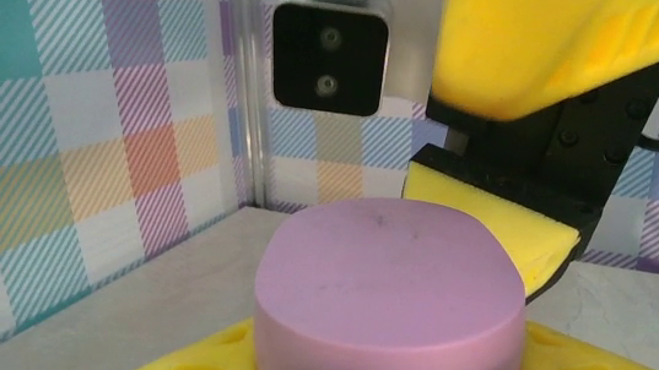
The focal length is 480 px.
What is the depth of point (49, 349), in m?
0.474
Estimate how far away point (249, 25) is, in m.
0.805
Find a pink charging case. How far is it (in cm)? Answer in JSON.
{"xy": [388, 330], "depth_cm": 5.5}
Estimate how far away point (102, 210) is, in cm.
61.3
